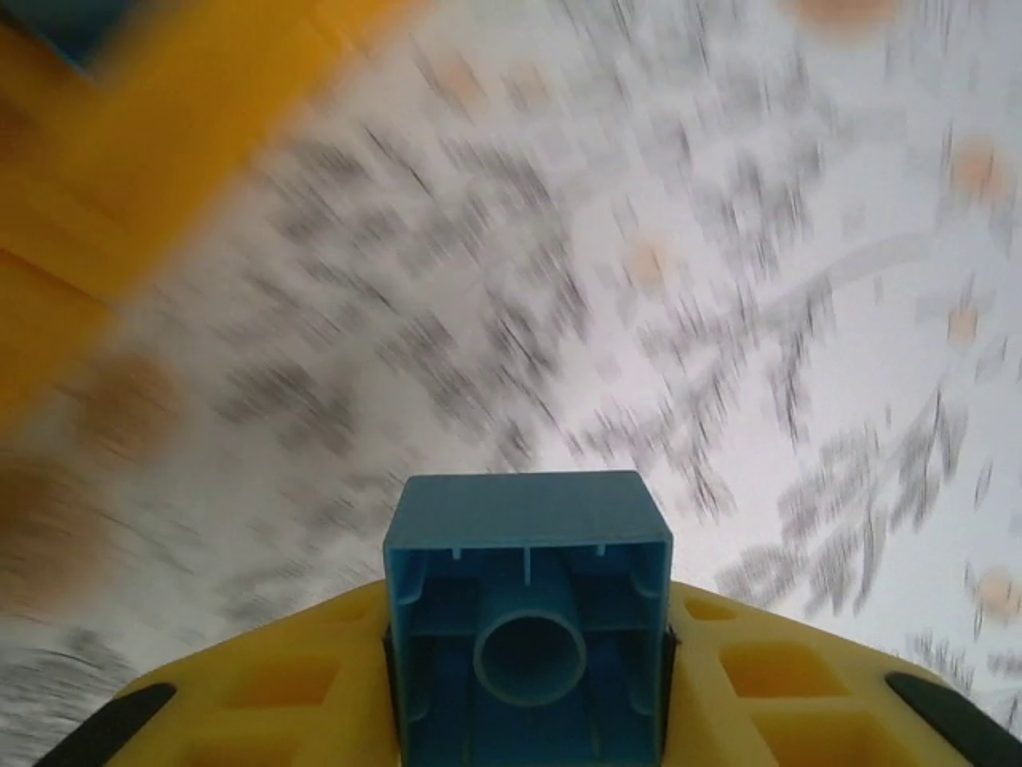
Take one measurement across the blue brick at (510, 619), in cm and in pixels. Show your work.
True span ≈ 3.2 cm
Edges: (392, 619), (666, 619)
Span in pixels = 666 - 392 = 274 px
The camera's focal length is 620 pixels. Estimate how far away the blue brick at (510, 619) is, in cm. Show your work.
Depth = focal length · true span / span in pixels = 620 · 3.2 / 274 = 7.2 cm
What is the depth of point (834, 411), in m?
0.167
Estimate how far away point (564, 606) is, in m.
0.074
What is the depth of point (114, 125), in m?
0.116
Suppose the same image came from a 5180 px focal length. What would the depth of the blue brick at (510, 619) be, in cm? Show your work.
Depth = focal length · true span / span in pixels = 5180 · 3.2 / 274 = 60.5 cm
